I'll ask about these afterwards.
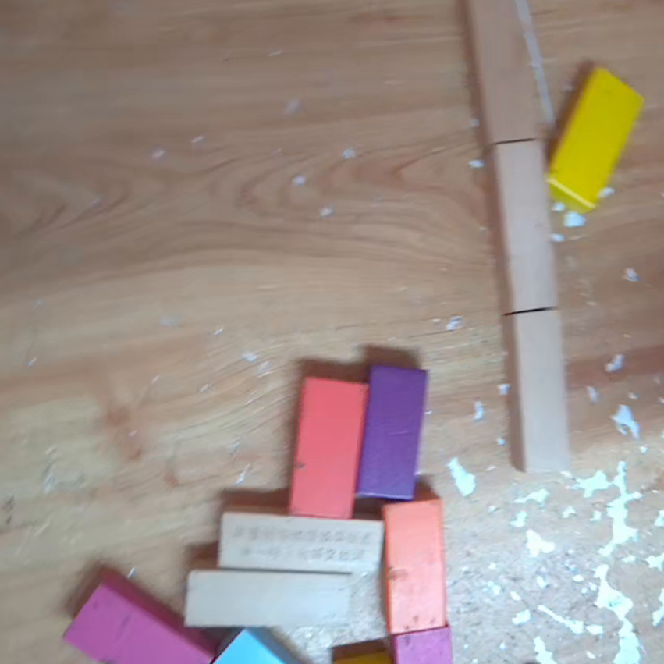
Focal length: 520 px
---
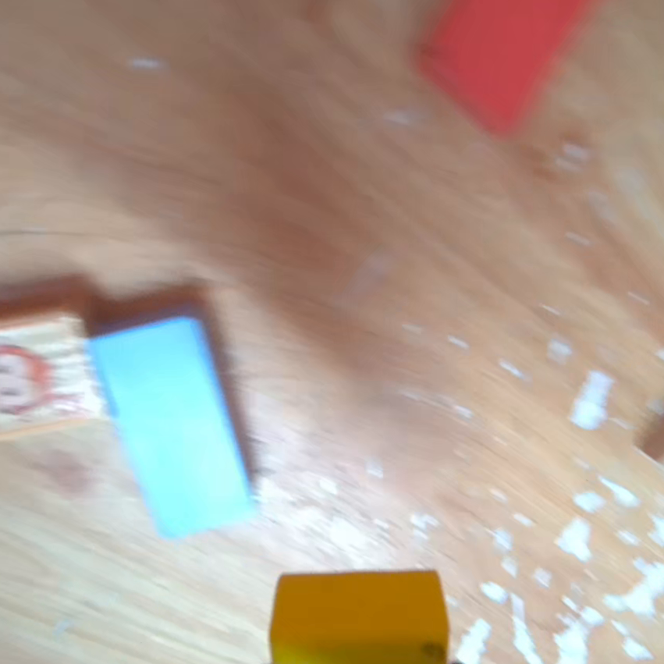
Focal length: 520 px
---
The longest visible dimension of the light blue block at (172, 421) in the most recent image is 6 centimeters.
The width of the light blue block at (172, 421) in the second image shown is 3 centimeters.
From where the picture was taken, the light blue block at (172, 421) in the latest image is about 15 centimeters away.
